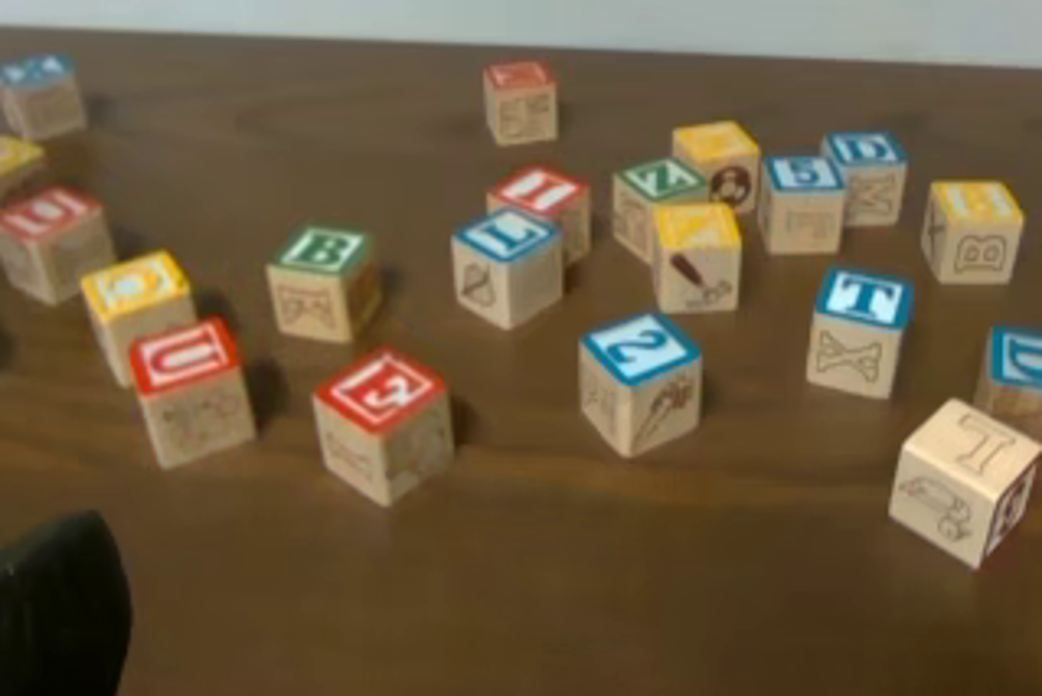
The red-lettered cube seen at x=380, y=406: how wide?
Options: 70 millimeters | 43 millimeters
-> 43 millimeters
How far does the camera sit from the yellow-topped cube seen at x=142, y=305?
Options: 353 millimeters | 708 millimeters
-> 353 millimeters
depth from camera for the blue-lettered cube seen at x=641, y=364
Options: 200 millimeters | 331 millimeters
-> 331 millimeters
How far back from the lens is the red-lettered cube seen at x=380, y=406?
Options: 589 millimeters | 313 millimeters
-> 313 millimeters
